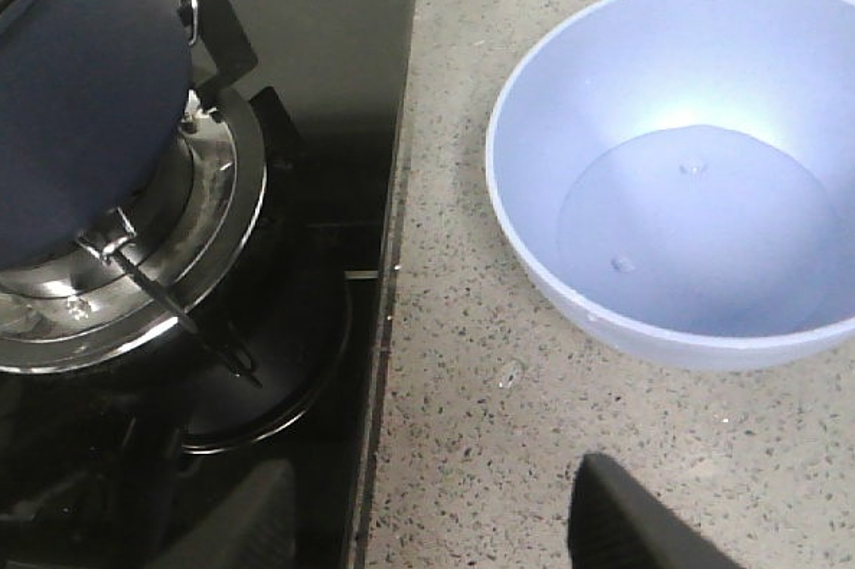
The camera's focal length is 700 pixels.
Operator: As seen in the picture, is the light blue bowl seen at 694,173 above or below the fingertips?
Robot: above
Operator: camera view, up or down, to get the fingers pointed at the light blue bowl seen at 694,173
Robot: up
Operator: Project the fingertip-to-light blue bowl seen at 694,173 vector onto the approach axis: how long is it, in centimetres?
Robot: 19.6
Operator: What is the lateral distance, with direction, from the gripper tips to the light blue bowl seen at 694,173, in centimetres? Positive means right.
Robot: +10.7
